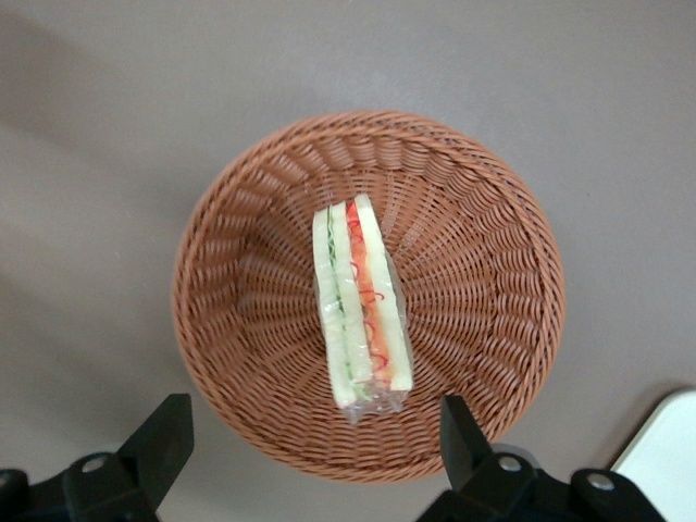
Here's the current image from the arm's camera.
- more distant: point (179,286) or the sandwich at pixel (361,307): point (179,286)
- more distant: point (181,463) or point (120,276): point (120,276)
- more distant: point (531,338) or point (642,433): point (642,433)
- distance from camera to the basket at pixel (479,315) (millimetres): 355
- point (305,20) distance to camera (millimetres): 321
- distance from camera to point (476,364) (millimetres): 360
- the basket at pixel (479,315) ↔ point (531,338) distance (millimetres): 47
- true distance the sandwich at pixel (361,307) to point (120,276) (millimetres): 235
